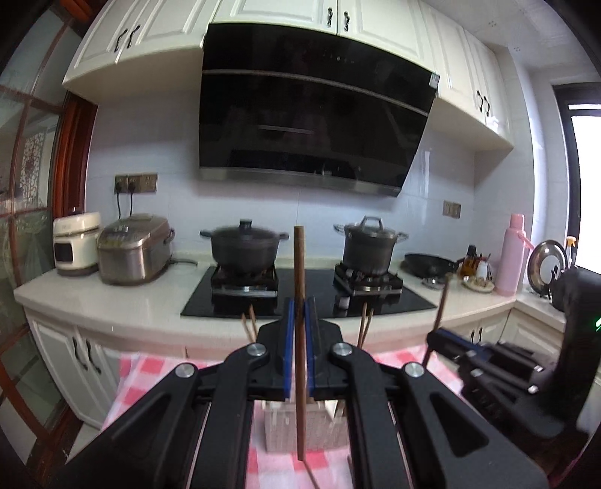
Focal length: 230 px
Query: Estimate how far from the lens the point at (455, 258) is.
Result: 1298 millimetres
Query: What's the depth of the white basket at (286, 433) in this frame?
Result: 254 millimetres
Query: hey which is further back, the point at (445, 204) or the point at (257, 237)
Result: the point at (445, 204)
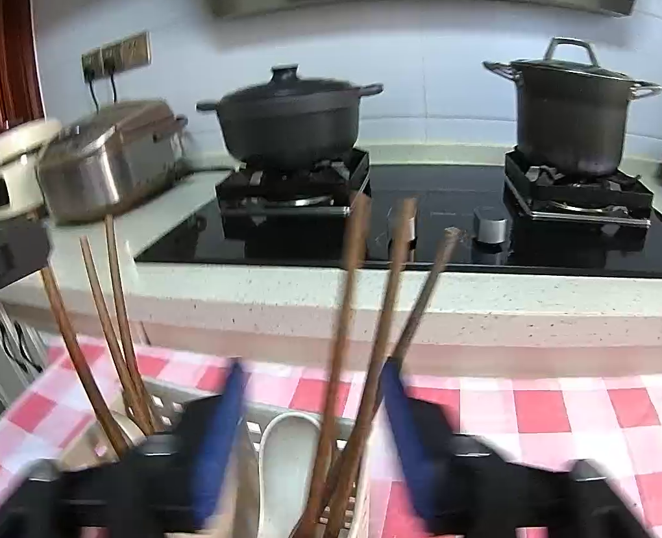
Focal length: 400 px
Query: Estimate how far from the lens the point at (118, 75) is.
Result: 903 millimetres
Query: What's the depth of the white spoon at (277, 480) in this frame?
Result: 182 millimetres
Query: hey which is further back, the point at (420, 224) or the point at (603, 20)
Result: the point at (603, 20)
